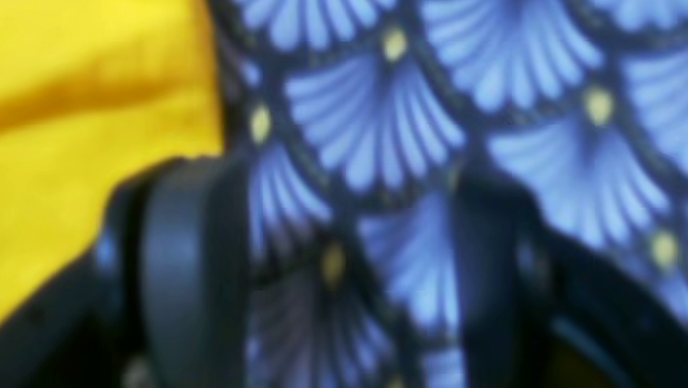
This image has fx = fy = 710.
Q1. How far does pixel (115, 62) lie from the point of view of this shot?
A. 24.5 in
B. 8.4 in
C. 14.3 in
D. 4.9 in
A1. D

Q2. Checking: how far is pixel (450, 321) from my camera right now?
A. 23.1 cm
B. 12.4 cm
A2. B

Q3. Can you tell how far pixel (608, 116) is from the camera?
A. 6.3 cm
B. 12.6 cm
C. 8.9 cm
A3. B

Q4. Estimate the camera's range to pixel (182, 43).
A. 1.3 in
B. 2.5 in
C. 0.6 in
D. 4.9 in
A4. D

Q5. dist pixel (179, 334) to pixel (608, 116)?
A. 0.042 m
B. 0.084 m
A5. B

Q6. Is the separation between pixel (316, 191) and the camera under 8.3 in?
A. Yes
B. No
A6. A

